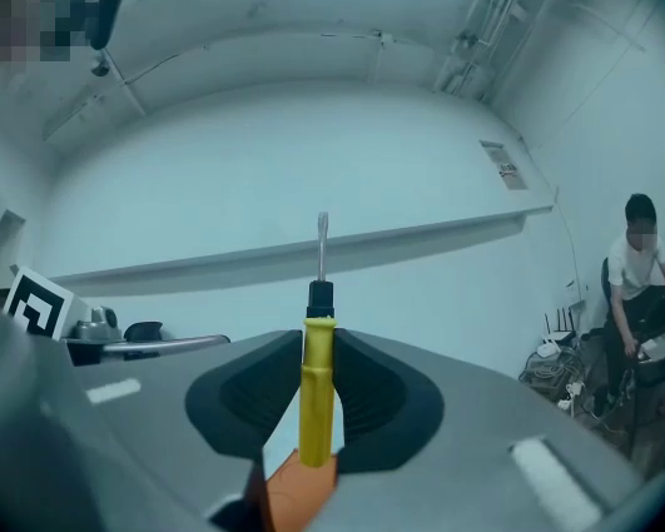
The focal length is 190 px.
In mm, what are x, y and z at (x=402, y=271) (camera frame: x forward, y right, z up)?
(1104, 417, -35)

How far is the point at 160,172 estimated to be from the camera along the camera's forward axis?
35.95 inches

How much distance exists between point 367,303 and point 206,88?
2.213 m

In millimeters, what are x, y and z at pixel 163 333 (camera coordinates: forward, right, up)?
(868, -979, -433)

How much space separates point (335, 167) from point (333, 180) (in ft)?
0.349

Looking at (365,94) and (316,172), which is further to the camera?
(365,94)

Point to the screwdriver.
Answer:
(316, 389)

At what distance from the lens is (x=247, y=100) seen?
3.629 ft

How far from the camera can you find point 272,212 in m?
0.935

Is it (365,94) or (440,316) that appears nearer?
(440,316)

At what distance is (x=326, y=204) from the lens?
97.5cm

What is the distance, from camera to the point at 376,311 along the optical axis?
103.8cm

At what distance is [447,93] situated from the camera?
144.5 centimetres

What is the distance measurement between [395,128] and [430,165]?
1.333 ft

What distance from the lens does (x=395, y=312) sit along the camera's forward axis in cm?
104.6

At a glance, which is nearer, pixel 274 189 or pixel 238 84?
pixel 274 189

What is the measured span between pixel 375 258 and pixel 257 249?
2.168 feet

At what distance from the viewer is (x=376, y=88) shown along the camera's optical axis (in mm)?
1295

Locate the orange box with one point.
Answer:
(294, 496)
